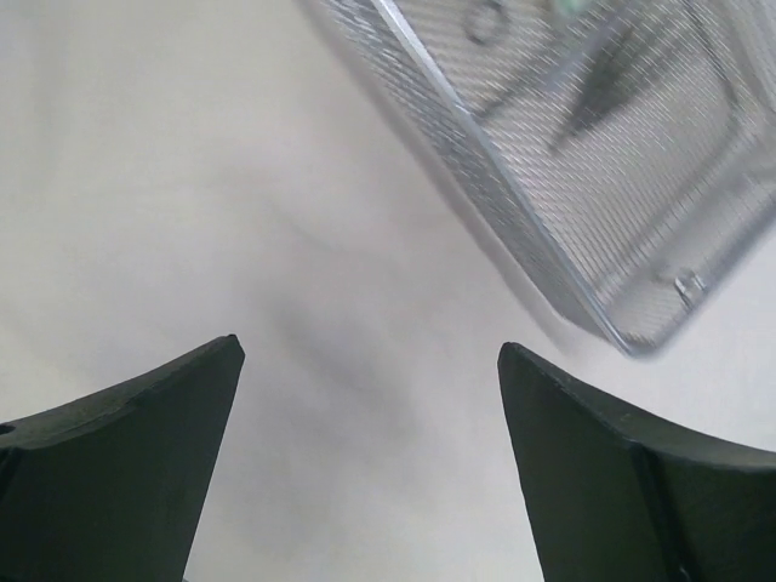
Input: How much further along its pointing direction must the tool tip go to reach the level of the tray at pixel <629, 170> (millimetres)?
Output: Close to 209 millimetres.
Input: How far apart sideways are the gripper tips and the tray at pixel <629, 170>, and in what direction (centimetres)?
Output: 18.1 centimetres to the right, approximately.
